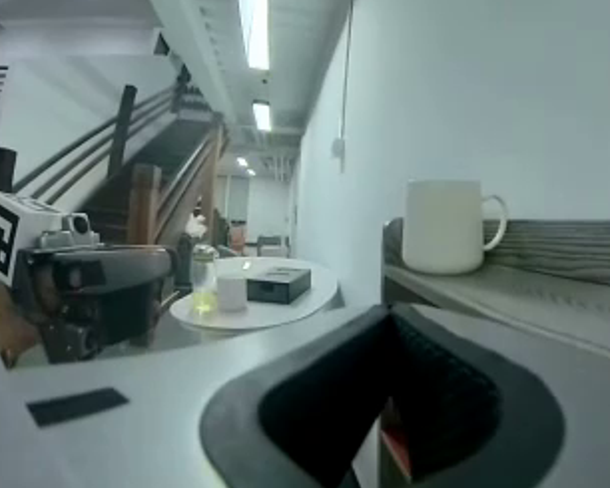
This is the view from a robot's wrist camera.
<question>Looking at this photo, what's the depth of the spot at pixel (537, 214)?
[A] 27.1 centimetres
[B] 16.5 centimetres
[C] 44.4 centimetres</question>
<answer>[A]</answer>
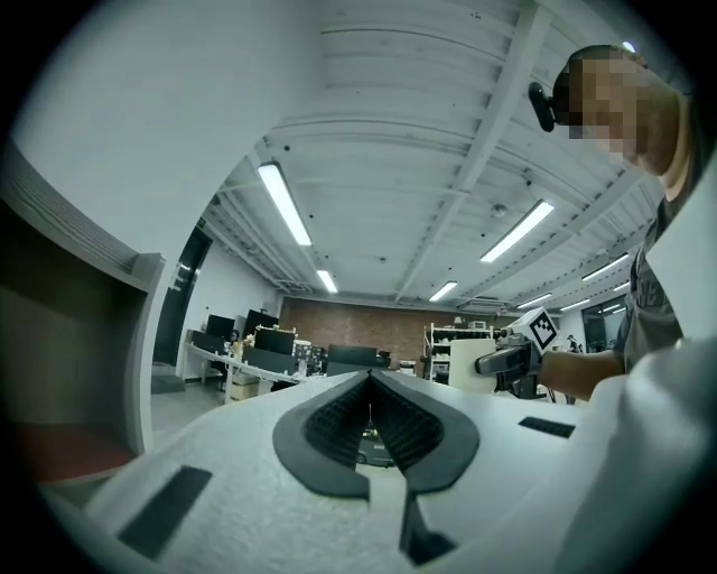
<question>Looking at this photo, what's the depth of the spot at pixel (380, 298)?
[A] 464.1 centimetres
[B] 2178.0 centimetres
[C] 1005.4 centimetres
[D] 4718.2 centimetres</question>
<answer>[A]</answer>
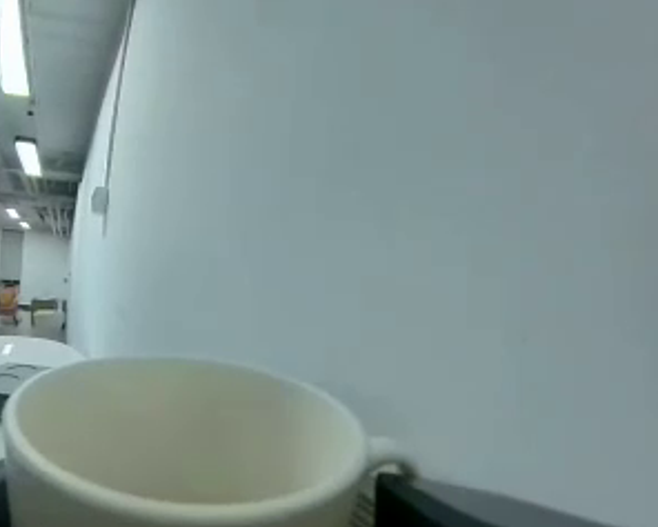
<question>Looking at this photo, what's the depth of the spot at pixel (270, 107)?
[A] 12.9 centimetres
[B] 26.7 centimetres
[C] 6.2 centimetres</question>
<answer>[B]</answer>
